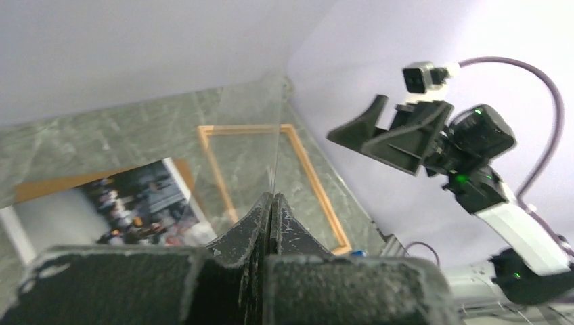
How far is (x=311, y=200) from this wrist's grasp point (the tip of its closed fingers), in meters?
0.741

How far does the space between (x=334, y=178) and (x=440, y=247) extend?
1.342ft

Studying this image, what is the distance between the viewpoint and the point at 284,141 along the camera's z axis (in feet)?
3.088

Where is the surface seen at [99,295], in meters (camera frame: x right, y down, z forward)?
(-0.020, 0.014, 0.031)

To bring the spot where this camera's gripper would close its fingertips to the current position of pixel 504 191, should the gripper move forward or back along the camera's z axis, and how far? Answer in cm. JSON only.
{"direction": "forward", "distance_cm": 31.6}

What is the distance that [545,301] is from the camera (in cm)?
51.6

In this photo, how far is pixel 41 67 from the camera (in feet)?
1.548

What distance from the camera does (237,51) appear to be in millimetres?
785

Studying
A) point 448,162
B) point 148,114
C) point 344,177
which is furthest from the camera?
point 344,177

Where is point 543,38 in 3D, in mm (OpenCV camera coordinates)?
(569, -279, 640)

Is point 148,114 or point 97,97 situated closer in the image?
point 97,97

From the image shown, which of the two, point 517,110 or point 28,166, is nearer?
point 28,166

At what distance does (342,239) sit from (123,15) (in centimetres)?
74.3

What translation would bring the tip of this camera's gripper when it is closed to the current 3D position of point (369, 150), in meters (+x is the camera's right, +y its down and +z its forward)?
(0.108, -0.034, 0.211)

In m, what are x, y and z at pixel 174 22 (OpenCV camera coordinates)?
(-0.217, -0.275, 0.561)

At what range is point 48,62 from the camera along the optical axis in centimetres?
47.2

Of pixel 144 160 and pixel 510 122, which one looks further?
pixel 510 122

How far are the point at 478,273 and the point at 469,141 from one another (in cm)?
34.1

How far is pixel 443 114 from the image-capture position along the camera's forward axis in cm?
36.4

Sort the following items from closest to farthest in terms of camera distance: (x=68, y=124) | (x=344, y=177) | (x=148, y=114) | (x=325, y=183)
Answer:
1. (x=68, y=124)
2. (x=148, y=114)
3. (x=325, y=183)
4. (x=344, y=177)

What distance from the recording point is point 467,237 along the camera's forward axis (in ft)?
2.885

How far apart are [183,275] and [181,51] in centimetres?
70.6

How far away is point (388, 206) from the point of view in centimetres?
100.7

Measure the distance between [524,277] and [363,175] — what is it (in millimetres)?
549

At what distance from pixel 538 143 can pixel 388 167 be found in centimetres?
38.1

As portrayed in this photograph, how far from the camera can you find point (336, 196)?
951mm

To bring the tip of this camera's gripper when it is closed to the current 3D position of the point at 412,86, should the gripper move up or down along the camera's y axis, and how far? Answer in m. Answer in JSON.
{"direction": "up", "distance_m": 0.136}
